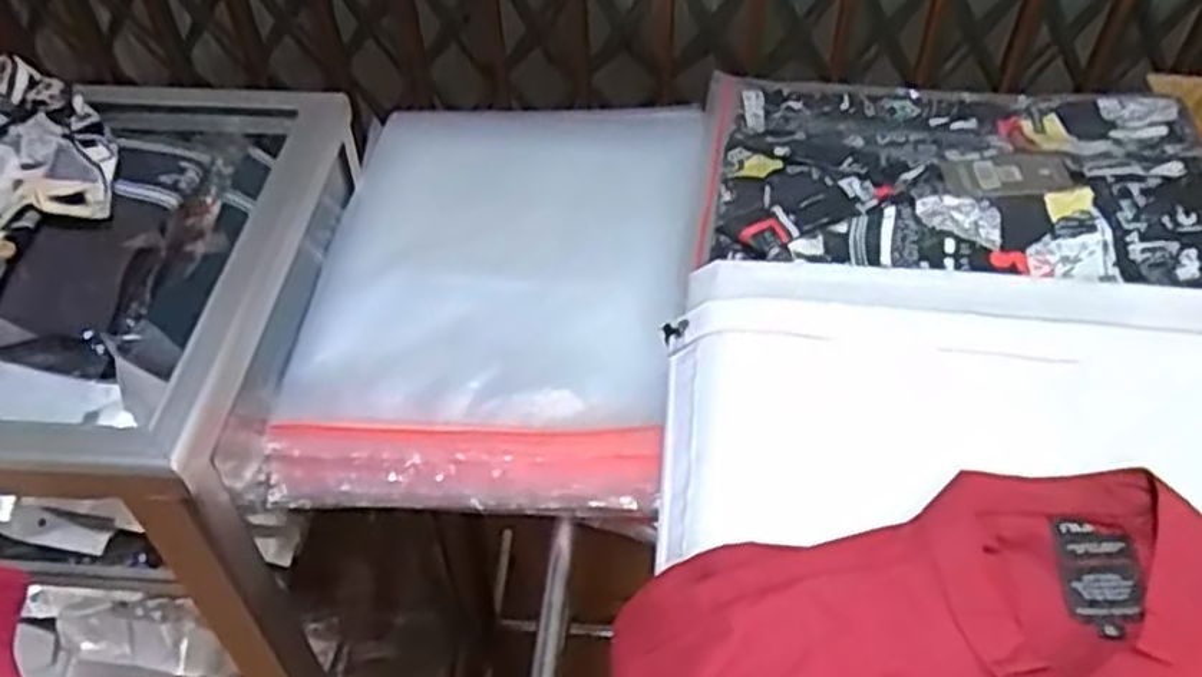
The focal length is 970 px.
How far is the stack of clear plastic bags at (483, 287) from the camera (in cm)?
77.2
